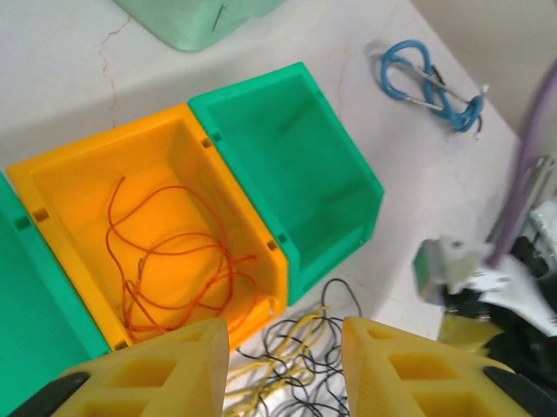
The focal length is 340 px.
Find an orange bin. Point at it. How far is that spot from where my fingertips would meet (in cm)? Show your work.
Where the fingertips would meet: at (284, 335), depth ≈ 9.4 cm
Orange bin: at (104, 139), depth ≈ 21.8 cm
Ahead = object depth - fingertip depth = 21.8 - 9.4 = 12.4 cm
Right of the fingertips ≈ -11.3 cm
Down from the fingertips ≈ -7.9 cm
Straight-line distance = √(ahead² + right² + down²) = √(12.4² + (-11.3)² + (-7.9)²) = 18.5 cm
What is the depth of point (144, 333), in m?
0.260
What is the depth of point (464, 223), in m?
0.467
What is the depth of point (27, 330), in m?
0.237
